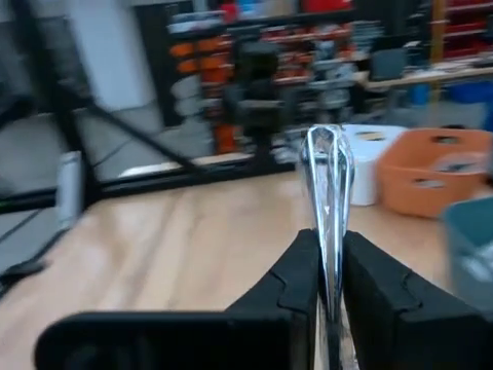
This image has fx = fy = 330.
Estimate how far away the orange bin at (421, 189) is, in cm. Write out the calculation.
Physical size ≈ 13.8 cm
Edges: (377, 170), (484, 175)
Apparent size = √((484 - 377)² + (175 - 170)²) = 107 px
Depth = focal length · physical size / apparent size = 330 · 13.8 / 107 = 42.6 cm
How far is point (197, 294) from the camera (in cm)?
38.8
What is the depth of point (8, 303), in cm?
40.9
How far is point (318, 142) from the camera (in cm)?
12.5
